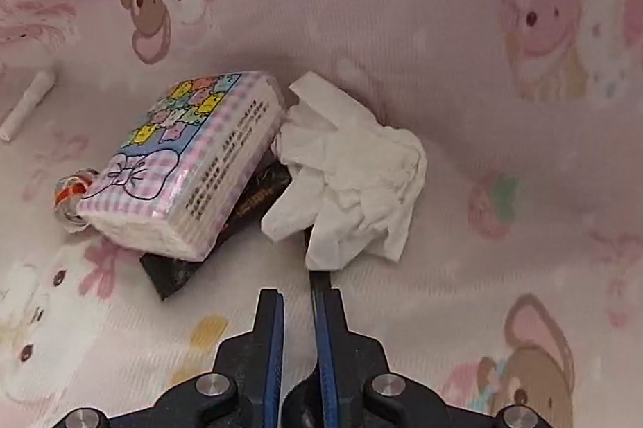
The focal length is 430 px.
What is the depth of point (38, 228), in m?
0.164
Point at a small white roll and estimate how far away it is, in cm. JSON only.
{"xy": [27, 107], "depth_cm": 20.9}
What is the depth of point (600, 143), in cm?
12.6
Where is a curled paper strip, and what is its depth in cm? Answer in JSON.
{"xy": [72, 197], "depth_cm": 15.5}
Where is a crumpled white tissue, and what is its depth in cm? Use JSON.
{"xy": [349, 176], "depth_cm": 14.3}
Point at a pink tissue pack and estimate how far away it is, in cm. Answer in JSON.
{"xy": [183, 163], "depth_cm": 12.8}
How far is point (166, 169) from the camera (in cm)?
12.9
